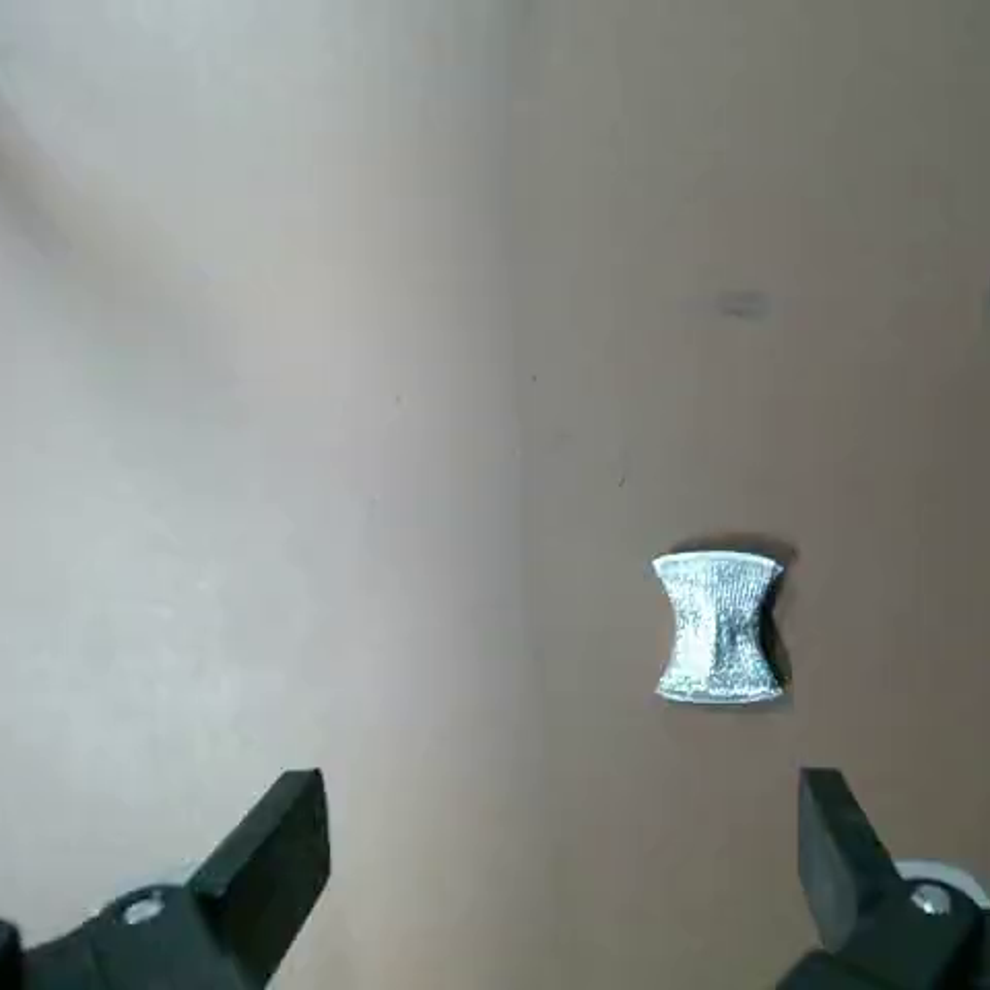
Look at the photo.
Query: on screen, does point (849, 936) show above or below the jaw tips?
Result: Point (849, 936) appears below the jaw tips in the photo.
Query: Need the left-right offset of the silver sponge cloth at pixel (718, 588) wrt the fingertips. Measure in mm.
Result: 85mm to the right, more or less.
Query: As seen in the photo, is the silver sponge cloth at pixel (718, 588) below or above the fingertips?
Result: The silver sponge cloth at pixel (718, 588) appears above the fingertips in the photo.
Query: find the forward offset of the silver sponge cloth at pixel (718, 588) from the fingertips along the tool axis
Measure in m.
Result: Approximately 0.430m.
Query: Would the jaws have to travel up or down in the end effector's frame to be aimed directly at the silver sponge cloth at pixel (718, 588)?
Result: Shift down.
